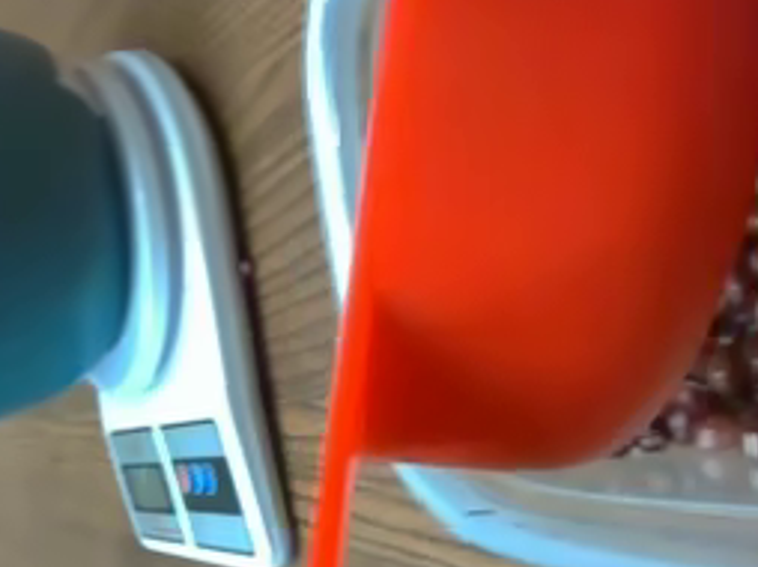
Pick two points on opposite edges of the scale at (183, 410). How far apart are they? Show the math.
Real size ≈ 21.1 cm
Edges: (115, 55), (211, 563)
Size in the image = sqrt((211 - 115)^2 + (563 - 55)^2) = 517 px
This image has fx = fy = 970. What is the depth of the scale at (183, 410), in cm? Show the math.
Depth = focal length * real size / size in the image = 970 * 21.1 / 517 = 39.6 cm
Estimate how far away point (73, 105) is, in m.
0.351
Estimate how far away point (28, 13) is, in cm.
58.4
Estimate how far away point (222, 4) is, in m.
0.362
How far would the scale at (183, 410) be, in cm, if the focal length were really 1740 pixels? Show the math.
Depth = focal length * real size / size in the image = 1740 * 21.1 / 517 = 71.0 cm
